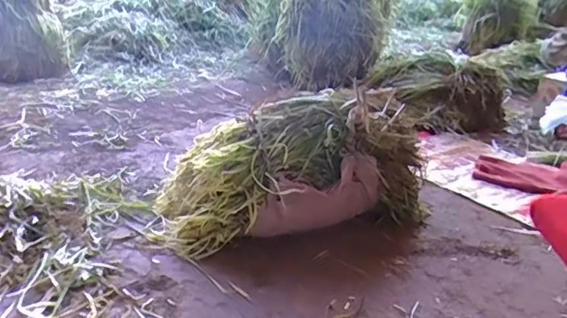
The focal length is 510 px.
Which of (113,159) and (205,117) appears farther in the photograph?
(205,117)

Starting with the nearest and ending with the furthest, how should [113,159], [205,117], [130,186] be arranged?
[130,186], [113,159], [205,117]

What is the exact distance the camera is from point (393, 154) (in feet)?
5.087

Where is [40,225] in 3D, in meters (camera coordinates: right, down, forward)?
(-0.645, 0.177, 1.348)

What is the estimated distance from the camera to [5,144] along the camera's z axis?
6.895ft

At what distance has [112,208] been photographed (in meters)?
1.538

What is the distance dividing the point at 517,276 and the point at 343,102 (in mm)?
688

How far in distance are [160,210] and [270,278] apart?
0.439 metres

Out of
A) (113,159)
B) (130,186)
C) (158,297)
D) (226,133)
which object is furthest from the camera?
(113,159)

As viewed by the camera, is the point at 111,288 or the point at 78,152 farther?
the point at 78,152

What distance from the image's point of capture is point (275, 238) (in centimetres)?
146.1

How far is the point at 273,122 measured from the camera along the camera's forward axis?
4.775 feet

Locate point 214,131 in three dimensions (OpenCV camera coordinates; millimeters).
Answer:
(-212, -86, 1568)

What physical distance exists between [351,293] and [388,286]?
104 millimetres

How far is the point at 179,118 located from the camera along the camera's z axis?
2.551m

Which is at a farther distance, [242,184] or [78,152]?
[78,152]

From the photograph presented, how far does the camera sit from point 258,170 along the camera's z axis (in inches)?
54.08

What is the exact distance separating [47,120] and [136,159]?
2.102 ft

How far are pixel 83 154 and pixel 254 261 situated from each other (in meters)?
1.045

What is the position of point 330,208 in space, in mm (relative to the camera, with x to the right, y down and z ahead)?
(131, 138, 1413)

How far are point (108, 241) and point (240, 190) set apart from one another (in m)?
0.393

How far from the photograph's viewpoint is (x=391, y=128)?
157.5cm

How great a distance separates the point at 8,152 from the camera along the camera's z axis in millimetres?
2036
